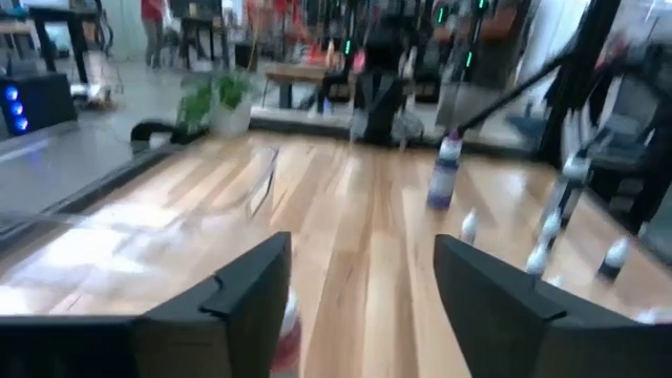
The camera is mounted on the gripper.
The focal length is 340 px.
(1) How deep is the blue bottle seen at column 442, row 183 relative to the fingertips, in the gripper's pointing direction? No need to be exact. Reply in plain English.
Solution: Along the tool axis, the blue bottle seen at column 442, row 183 sits beyond the tool tip by 36 centimeters.
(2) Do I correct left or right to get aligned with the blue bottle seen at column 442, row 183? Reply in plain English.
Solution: Compared with the jaws, the blue bottle seen at column 442, row 183 is off to the right.
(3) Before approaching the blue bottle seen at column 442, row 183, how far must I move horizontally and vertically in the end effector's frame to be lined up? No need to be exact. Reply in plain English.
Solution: To line the gripper up with the blue bottle seen at column 442, row 183 in its own frame, it should move 14 centimeters right and 10 centimeters down.
